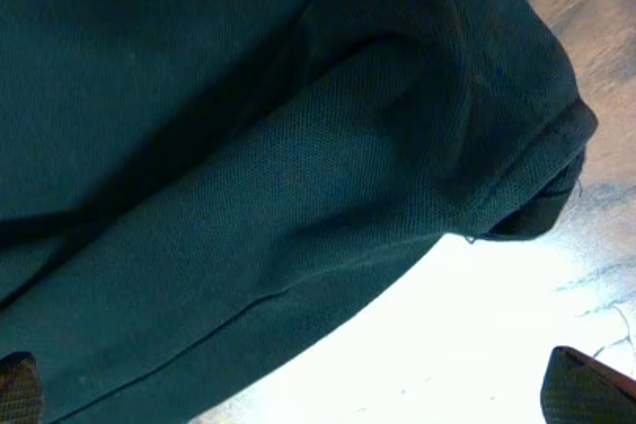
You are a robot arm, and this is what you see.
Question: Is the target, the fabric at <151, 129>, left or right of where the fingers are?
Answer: left

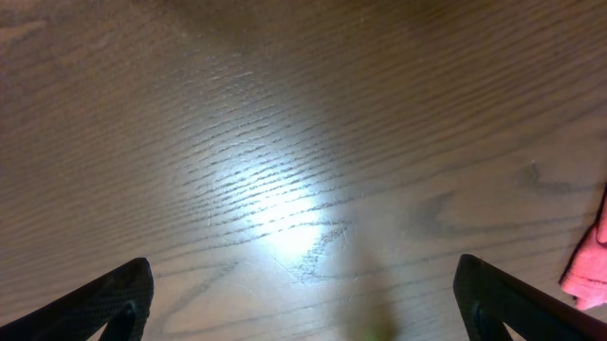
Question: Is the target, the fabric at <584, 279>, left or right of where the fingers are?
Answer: right

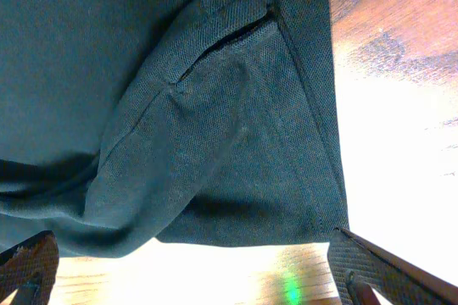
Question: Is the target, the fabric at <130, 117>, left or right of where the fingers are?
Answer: left

